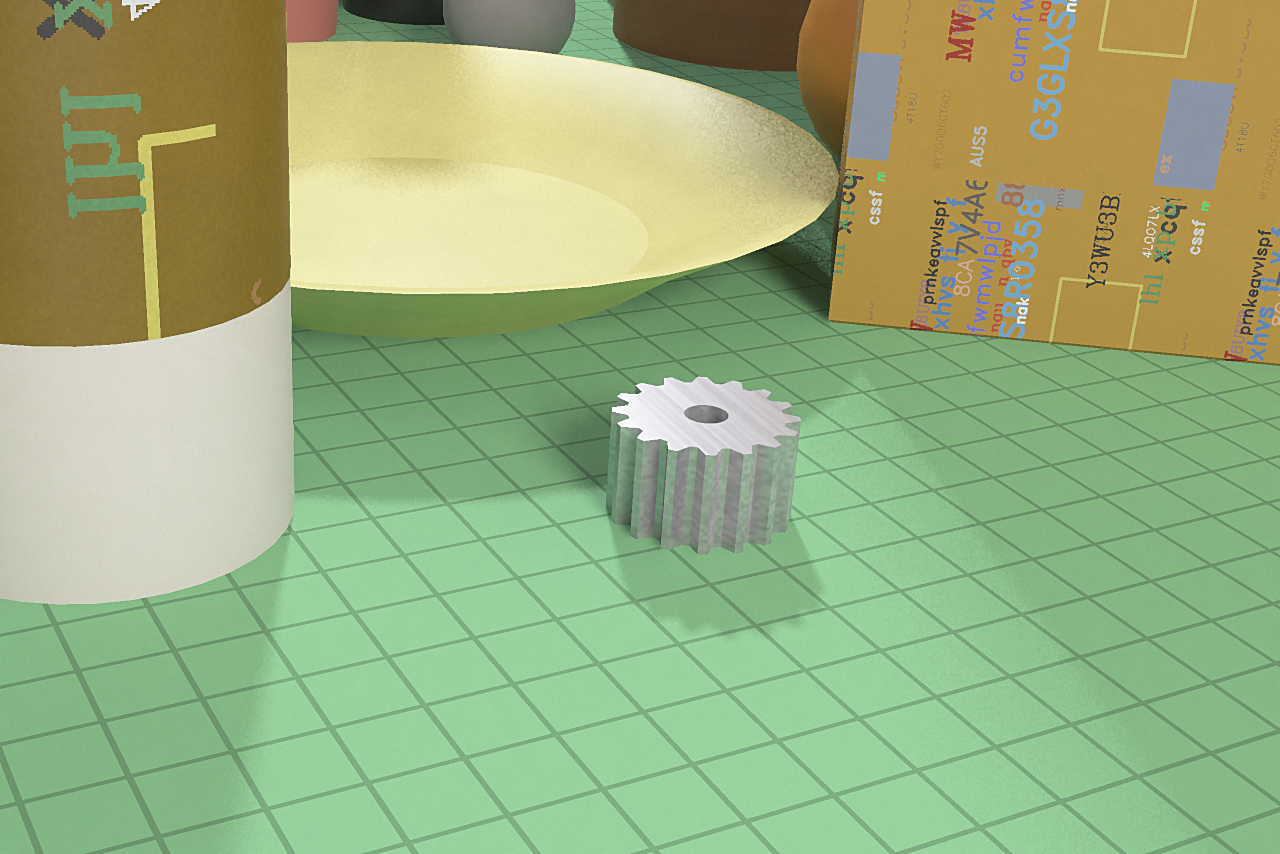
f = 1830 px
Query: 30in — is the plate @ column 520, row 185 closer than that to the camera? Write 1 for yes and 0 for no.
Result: 1
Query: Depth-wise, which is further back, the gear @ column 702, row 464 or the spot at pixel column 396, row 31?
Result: the spot at pixel column 396, row 31
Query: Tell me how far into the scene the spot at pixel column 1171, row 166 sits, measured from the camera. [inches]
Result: 14.2in
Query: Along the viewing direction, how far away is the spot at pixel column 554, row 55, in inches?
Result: 19.0in
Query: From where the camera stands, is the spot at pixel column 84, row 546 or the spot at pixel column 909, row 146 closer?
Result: the spot at pixel column 84, row 546
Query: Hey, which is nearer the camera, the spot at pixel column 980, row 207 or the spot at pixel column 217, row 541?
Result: the spot at pixel column 217, row 541
